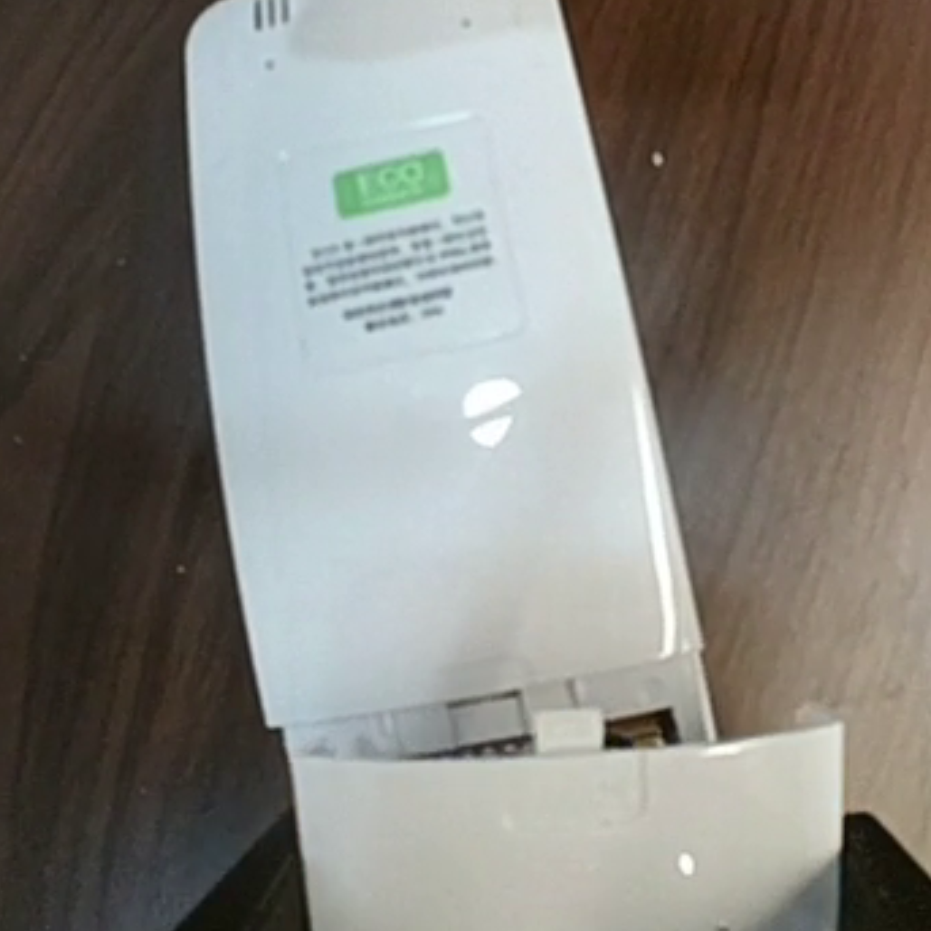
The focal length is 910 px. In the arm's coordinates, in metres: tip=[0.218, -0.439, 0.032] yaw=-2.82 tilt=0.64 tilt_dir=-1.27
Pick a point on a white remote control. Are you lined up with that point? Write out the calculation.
White remote control: at (424, 389)
Going straight down, the gripper lands at: (578, 862)
Gap right in the image ≈ -0.019 m
Gap up in the image ≈ 0.055 m
Image right, in the arm's axes = (cos(yaw), sin(yaw)) = (cos(-2.82), sin(-2.82)) = (-0.949, -0.316)
Image up, in the arm's axes = (-sin(yaw), cos(yaw)) = (0.316, -0.949)
Move = gap right × image right + gap up × image up = -0.019 × (-0.949, -0.316) + 0.055 × (0.316, -0.949) = (0.035, -0.046) m
Target = tip + move = (0.218, -0.439) + (0.035, -0.046) = (0.253, -0.485) m
Length of the move = √(0.035² + (-0.046)²) = 0.058 m
Lined up (within 0.02 m)? 0.058 ≥ 0.02, so no
